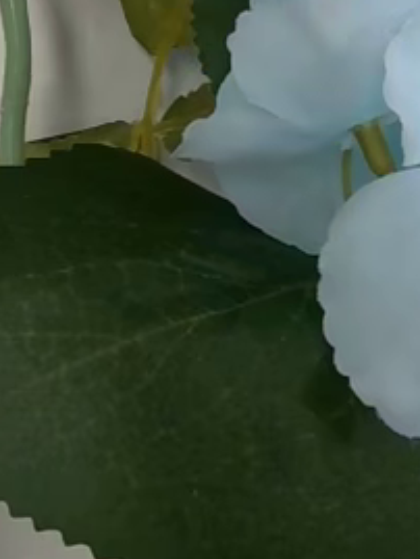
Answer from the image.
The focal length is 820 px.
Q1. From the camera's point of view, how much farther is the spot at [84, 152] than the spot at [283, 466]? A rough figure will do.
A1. around 3 centimeters

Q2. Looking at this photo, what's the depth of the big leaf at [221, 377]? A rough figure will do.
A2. around 11 centimeters

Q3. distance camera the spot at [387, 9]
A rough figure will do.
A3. around 10 centimeters

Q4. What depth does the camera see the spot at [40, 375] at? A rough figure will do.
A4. around 11 centimeters

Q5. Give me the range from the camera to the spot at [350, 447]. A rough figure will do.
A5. around 11 centimeters

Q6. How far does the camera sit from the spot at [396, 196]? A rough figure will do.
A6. around 11 centimeters

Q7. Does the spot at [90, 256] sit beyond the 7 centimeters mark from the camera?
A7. yep

